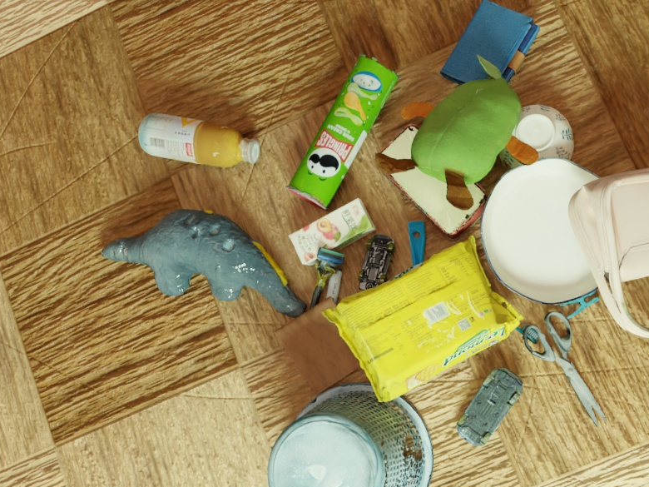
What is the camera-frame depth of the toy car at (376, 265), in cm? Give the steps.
Edge pixels: (380, 234), (366, 289)
Real span across the line of sight: about 8.6 cm
Span in pixels = sqrt((380 - 366)^2 + (289 - 234)^2) = 57 px
Focal length: about 760 px
Depth = focal length * real span / span in pixels = 760 * 8.6 / 57 = 114.7 cm
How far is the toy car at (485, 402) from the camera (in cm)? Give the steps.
Edge pixels: (513, 372), (464, 440)
Real span across the line of sight: about 12.0 cm
Span in pixels = sqrt((513 - 464)^2 + (440 - 372)^2) = 84 px
Depth = focal length * real span / span in pixels = 760 * 12.0 / 84 = 108.6 cm
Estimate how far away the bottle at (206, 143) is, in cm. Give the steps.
Edge pixels: (137, 130), (259, 153)
Real span across the line of sight: about 19.5 cm
Span in pixels = sqrt((259 - 137)^2 + (153 - 130)^2) = 124 px
Depth = focal length * real span / span in pixels = 760 * 19.5 / 124 = 119.5 cm
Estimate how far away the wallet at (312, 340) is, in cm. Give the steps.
Edge pixels: (302, 314), (342, 379)
Real span across the line of sight: about 11.4 cm
Span in pixels = sqrt((342 - 302)^2 + (379 - 314)^2) = 76 px
Depth = focal length * real span / span in pixels = 760 * 11.4 / 76 = 114.0 cm
